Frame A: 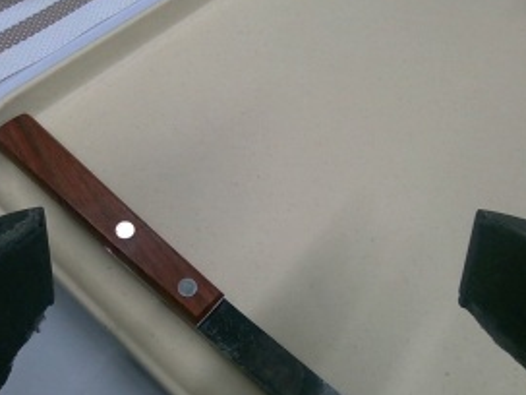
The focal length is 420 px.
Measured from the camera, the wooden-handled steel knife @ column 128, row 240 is 13.2 centimeters away.
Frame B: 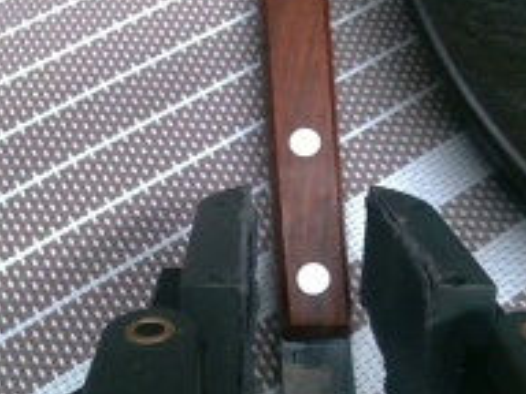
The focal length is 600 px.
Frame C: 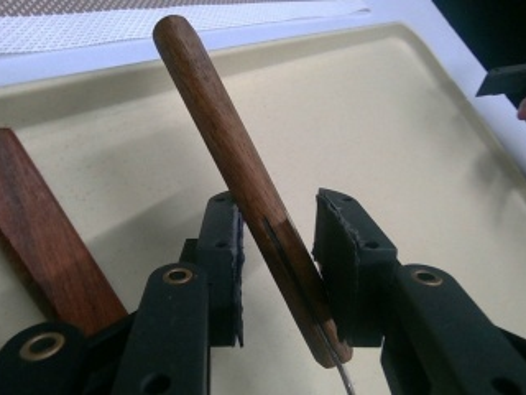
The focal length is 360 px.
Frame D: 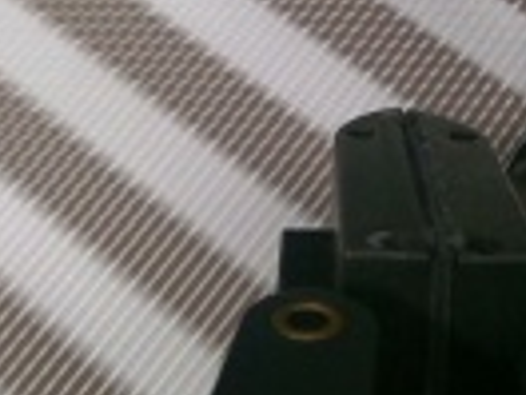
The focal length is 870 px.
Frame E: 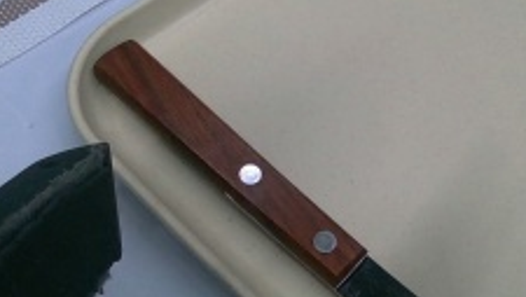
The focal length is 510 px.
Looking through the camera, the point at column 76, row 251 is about 8.0 centimeters away.
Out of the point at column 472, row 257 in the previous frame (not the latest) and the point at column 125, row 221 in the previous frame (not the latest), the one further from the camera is the point at column 125, row 221 in the previous frame (not the latest).
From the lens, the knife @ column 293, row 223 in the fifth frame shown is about 13.6 centimeters away.
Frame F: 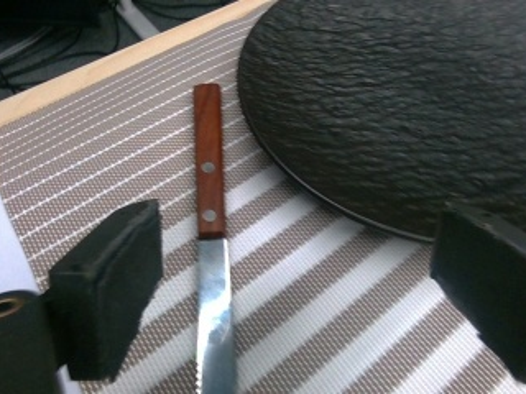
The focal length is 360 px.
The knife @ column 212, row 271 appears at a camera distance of 15.7 centimeters.
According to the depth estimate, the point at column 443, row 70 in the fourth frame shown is 13.1 centimeters from the camera.
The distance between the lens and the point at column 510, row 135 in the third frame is 42.1 centimeters.
